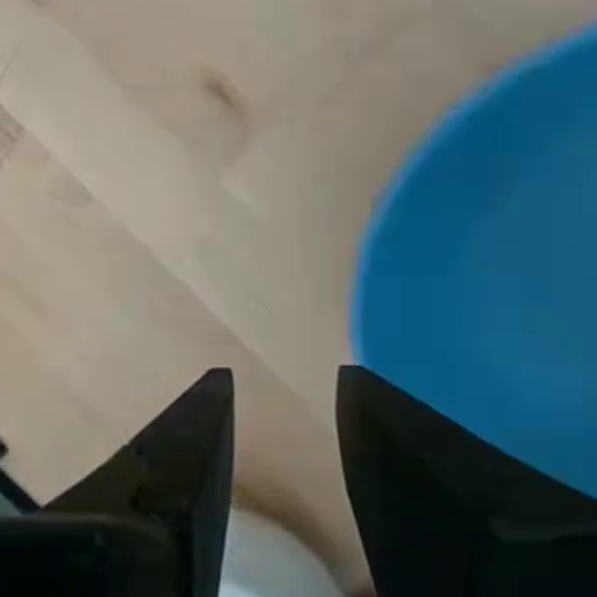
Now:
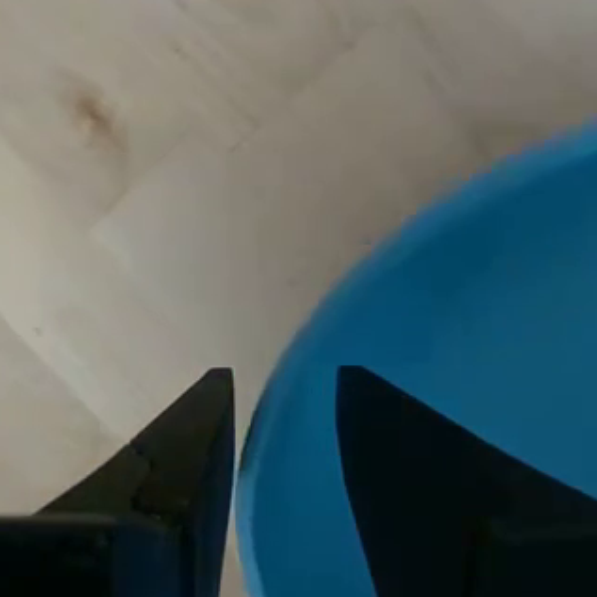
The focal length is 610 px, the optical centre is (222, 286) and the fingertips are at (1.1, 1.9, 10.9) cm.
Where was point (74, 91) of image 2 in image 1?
[205, 77]
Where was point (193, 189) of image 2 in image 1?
[294, 137]
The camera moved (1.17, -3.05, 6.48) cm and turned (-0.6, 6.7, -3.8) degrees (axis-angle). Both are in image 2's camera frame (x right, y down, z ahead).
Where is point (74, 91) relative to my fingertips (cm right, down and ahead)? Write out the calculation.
Same point in image 1: (205, 77)
Lens distortion: small
Corrected for the turn = (205, 77) rotated by (0.6, -6.7, 3.8) degrees = (147, 65)
Parallax in x = 147 - 74 = 73 px
Pixels from centre = 147 - 222 = -75 px
Depth = (focal length · move right - pixels from centre · move ahead) / parallax = (610 · 1.17 - (-75) · 6.48) / 73 = (713.7 - (-486)) / 73 = 1199.7 / 73 = 16.4 cm
Right of the camera = (x - centre x) · depth / focal length = (74 - 222) · 16.4 / 610 = -4.0 cm
Down from the camera = (y - centre y) · depth / focal length = (91 - 286) · 16.4 / 610 = -5.2 cm
From the fingertips = (right, down, depth) - fingertips = (-4.0, -5.2, 16.4) - (1.1, 1.9, 10.9) = (-5.1, -7.1, 5.5) cm
Between the fingers? no
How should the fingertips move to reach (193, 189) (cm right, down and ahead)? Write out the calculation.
Same point in image 1: (294, 137)
Lens distortion: small
Corrected for the turn = (294, 137) rotated by (0.6, -6.7, 3.8) degrees = (232, 134)
Parallax in y = 134 - 189 = -55 px
Pixels from centre = 134 - 286 = -152 px
Depth = (focal length · move down - pixels from centre · move ahead) / parallax = (610 · (-3.05) - (-152) · 6.48) / (-55) = (-1860.5 - (-984.96)) / (-55) = -875.54 / (-55) = 15.9 cm
Right of the camera = (x - centre x) · depth / focal length = (193 - 222) · 15.9 / 610 = -0.8 cm
Down from the camera = (y - centre y) · depth / focal length = (189 - 286) · 15.9 / 610 = -2.5 cm
From the fingertips = (right, down, depth) - fingertips = (-0.8, -2.5, 15.9) - (1.1, 1.9, 10.9) = (-1.9, -4.4, 5.0) cm
Between the fingers? no
